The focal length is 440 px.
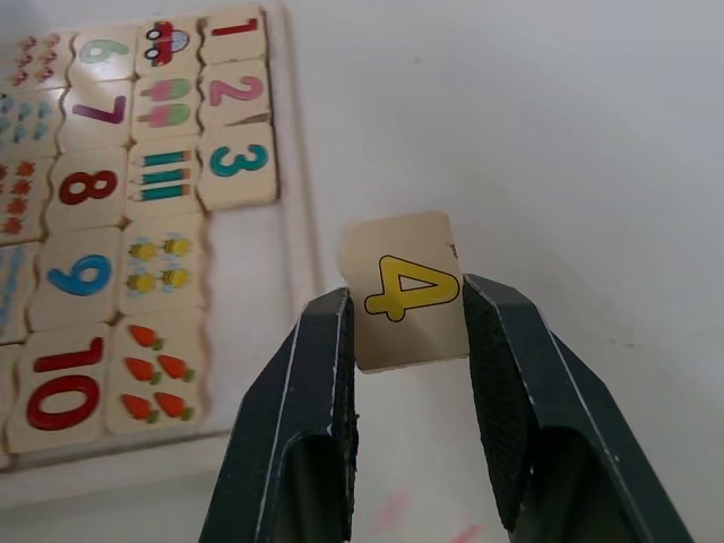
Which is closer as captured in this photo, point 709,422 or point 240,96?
point 709,422

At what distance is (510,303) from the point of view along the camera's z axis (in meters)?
0.08

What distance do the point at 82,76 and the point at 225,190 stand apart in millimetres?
94

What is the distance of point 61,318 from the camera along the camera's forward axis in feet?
0.47

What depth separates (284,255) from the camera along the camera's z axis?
15.4 cm

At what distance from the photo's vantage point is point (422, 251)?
0.10 m

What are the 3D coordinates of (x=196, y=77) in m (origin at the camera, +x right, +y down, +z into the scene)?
(-0.070, -0.081, 0.186)

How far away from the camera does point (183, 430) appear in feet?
0.42

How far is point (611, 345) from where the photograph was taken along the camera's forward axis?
14.1 cm

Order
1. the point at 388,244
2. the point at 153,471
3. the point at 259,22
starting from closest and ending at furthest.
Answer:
the point at 388,244, the point at 153,471, the point at 259,22

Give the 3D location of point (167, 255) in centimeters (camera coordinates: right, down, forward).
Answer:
(-6.6, -0.4, 15.1)

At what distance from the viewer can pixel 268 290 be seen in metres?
0.15

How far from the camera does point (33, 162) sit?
0.17m

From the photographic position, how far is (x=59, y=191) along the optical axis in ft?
0.54

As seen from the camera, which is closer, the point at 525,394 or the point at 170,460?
the point at 525,394

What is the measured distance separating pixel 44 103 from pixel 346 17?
0.14 metres

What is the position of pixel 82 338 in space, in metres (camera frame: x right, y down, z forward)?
(-0.089, 0.023, 0.139)

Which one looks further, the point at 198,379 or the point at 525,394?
the point at 198,379

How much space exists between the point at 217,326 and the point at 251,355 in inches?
0.59

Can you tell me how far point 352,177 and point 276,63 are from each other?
6.6 cm

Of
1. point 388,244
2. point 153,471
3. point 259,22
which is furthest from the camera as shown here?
point 259,22

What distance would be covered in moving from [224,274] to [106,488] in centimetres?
7.1

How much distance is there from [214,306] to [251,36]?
12.5 centimetres
